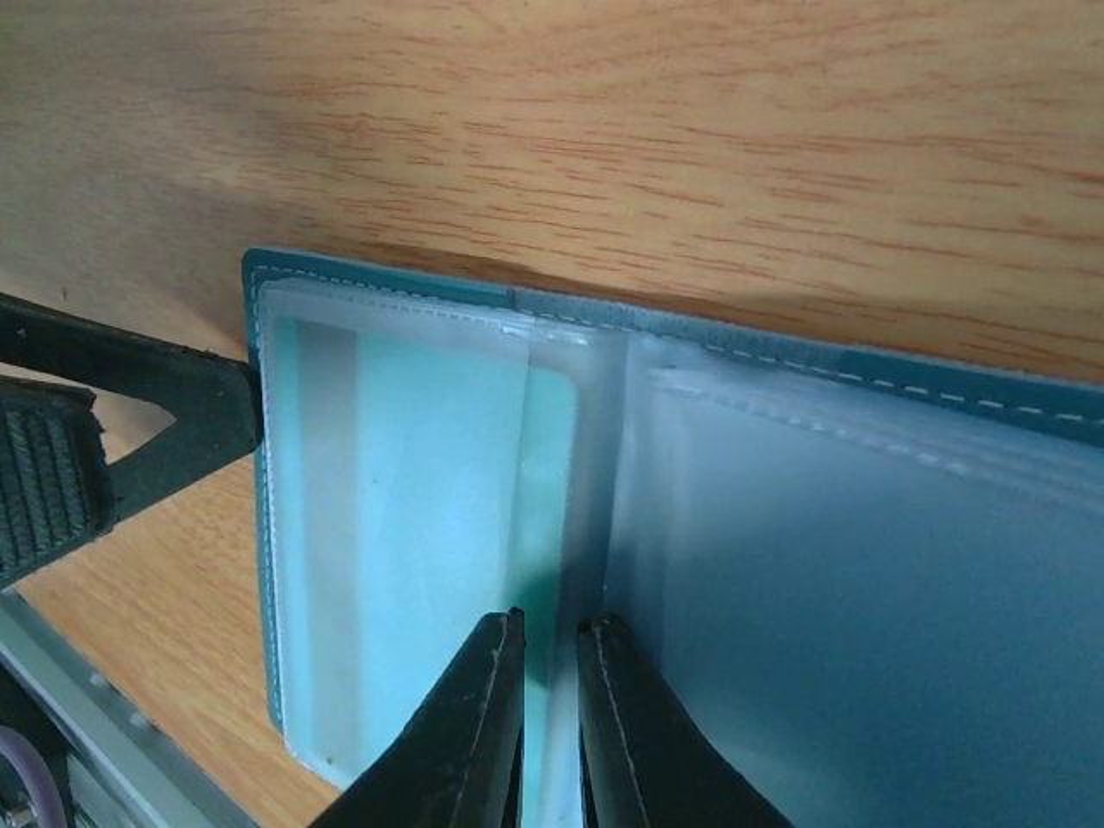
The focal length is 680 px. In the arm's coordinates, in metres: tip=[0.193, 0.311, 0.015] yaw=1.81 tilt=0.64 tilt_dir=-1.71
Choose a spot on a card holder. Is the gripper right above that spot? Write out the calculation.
Card holder: pixel (853, 568)
Going straight down, the gripper lands at: (551, 649)
Gap right in the image ≈ 0.037 m
Gap up in the image ≈ 0.023 m
Image right, in the arm's axes = (cos(yaw), sin(yaw)) = (cos(1.81), sin(1.81)) = (-0.237, 0.972)
Image up, in the arm's axes = (-sin(yaw), cos(yaw)) = (-0.972, -0.237)
Move = gap right · image right + gap up · image up = 0.037 · (-0.237, 0.972) + 0.023 · (-0.972, -0.237) = (-0.031, 0.031) m
Goal = tip + move = (0.193, 0.311) + (-0.031, 0.031) = (0.162, 0.342) m
Distance to move = √((-0.031)² + 0.031²) = 0.044 m
Lined up (within 0.02 m)? 0.044 ≥ 0.02, so no
